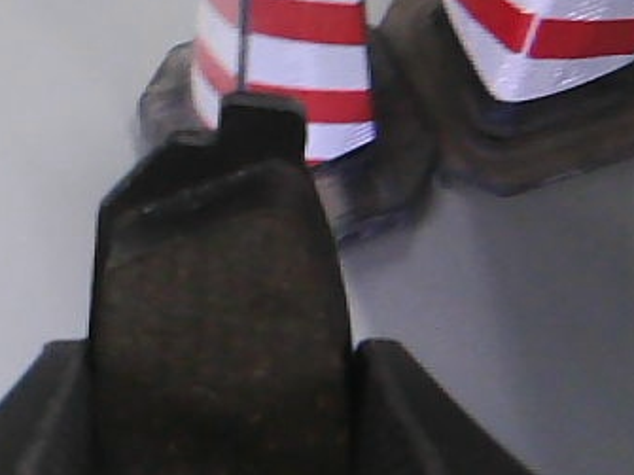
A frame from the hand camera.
<question>By what amount is the spot at pixel (82, 10) deeper than the spot at pixel (506, 67)?
A) 0.42 m
B) 0.22 m</question>
<answer>B</answer>
<question>By what amount is the spot at pixel (48, 74) deeper than the spot at pixel (610, 407)?
A) 0.10 m
B) 0.05 m
C) 0.03 m
D) 0.19 m</question>
<answer>D</answer>
<question>By what amount is the spot at pixel (559, 180) deeper than the spot at pixel (74, 377)?
A) 0.25 m
B) 0.71 m
C) 0.42 m
D) 1.20 m</question>
<answer>D</answer>
<question>Please report the distance between the lens and the spot at pixel (19, 360).
A) 1.18 m
B) 2.38 m</question>
<answer>A</answer>
